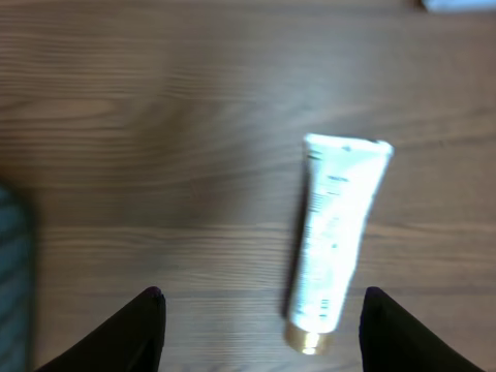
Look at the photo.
the white Pantene conditioner tube located at 346,160 left/right from fingers:
8.2 centimetres to the right
the white Pantene conditioner tube located at 346,160 forward distance from tips along the gripper's pointing direction:
21.8 centimetres
